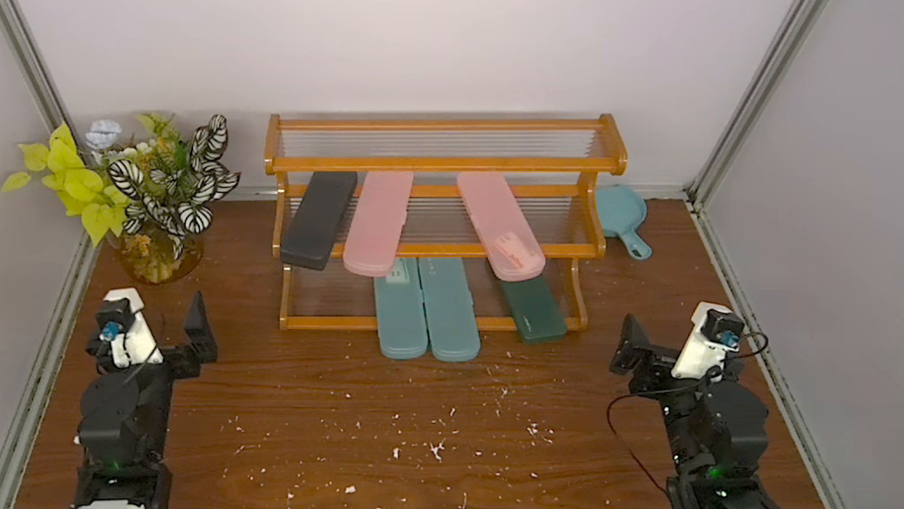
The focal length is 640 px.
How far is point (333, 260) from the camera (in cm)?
93.0
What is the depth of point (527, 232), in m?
0.94
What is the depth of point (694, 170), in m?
1.23
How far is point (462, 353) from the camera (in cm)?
97.8
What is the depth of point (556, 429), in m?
0.93
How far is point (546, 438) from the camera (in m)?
0.92
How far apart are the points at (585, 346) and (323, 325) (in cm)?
42.1
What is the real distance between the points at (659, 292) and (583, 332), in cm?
18.6
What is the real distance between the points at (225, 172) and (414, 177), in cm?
29.6
